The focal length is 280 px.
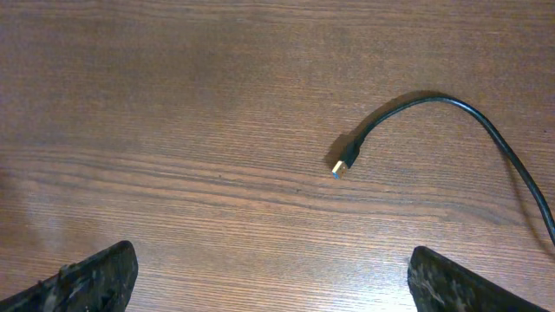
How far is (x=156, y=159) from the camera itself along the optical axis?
25.7 centimetres

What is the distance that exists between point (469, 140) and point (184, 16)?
0.287 metres

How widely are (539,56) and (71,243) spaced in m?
0.456

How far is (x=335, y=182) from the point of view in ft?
0.816

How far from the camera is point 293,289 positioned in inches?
9.52

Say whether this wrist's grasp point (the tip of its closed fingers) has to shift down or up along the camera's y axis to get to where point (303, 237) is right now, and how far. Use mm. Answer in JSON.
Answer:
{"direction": "down", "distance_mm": 36}

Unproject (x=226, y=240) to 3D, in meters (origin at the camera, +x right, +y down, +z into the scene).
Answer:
(-0.043, 0.075, 0.248)

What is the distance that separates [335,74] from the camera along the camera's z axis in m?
0.258

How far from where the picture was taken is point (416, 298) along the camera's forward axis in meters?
0.091

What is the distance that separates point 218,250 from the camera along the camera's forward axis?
0.248 metres

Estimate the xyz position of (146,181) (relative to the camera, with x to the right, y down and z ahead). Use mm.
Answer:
(-118, 24, 256)

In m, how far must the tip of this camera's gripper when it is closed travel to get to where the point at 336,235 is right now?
0.163

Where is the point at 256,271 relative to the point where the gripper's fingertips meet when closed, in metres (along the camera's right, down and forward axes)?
(-0.016, 0.066, 0.150)

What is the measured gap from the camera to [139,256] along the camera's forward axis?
25.0cm

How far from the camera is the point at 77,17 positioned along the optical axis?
10.80 inches

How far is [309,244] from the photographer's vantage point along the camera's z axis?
0.245 metres

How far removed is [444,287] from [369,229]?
173mm

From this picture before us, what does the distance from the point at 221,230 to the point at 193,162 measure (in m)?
0.066

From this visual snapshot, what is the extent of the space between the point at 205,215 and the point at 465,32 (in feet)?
0.952

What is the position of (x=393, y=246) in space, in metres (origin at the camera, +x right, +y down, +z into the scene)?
(0.102, 0.079, 0.242)

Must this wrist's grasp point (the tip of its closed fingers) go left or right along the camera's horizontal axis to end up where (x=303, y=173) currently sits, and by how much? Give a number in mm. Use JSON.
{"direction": "right", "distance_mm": 25}

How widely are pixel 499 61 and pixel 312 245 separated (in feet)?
0.778
